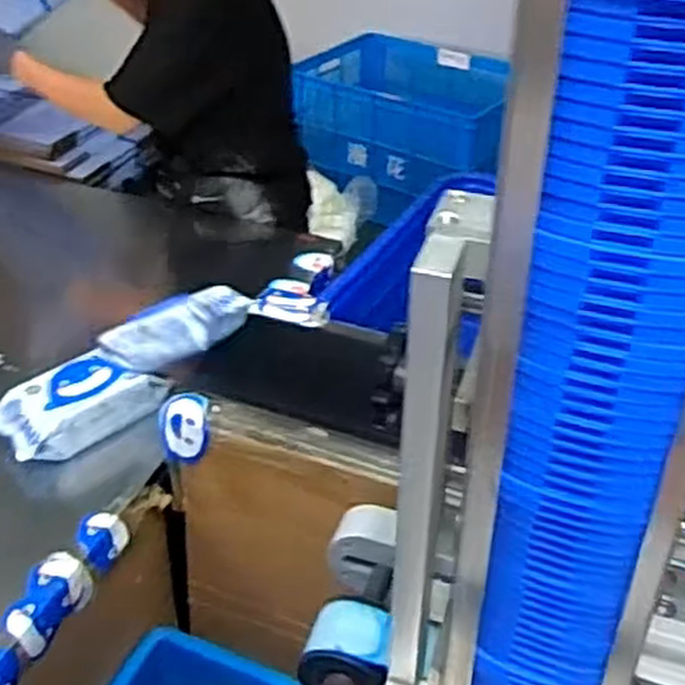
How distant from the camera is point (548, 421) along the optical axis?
0.41 meters

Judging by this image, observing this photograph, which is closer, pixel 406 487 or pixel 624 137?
pixel 624 137

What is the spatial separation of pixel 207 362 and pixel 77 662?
39.7 cm

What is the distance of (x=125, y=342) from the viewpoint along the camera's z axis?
1146mm

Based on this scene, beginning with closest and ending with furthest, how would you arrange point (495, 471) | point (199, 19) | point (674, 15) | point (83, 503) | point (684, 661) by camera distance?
point (674, 15)
point (495, 471)
point (684, 661)
point (83, 503)
point (199, 19)

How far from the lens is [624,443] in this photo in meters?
0.40

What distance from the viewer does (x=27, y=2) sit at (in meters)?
1.62

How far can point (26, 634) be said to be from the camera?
0.94 m

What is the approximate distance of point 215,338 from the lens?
1.13 m

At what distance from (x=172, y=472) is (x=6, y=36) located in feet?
3.18

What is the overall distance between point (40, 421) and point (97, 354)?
120 millimetres

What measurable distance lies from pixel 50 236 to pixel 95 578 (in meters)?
1.13

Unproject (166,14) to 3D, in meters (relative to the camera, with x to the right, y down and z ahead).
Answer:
(-0.304, -0.571, 1.465)

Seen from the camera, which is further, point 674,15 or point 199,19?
point 199,19

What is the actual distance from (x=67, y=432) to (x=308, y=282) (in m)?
0.54

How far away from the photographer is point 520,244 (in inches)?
14.27

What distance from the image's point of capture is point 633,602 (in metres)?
0.46

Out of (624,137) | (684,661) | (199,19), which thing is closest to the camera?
(624,137)

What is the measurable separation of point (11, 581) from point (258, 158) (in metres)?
0.87

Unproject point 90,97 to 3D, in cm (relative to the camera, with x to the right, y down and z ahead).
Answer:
(-49.7, -48.6, 167.8)

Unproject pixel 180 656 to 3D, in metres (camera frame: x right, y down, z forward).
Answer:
(-0.222, 0.424, 1.222)

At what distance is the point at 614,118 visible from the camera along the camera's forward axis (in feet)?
1.03

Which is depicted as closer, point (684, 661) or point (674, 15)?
point (674, 15)
